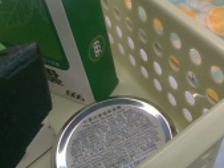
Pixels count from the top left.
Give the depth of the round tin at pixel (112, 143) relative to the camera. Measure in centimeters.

The round tin at pixel (112, 143) sits about 16.2 cm away.

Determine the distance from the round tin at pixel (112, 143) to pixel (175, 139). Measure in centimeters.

7.3 cm

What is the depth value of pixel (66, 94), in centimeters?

About 21.2 cm from the camera.

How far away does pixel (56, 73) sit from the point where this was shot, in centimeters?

I'd say 19.4 cm.

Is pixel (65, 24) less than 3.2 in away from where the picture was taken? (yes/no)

No.

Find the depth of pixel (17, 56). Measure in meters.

Pixel (17, 56) sits about 0.079 m away.

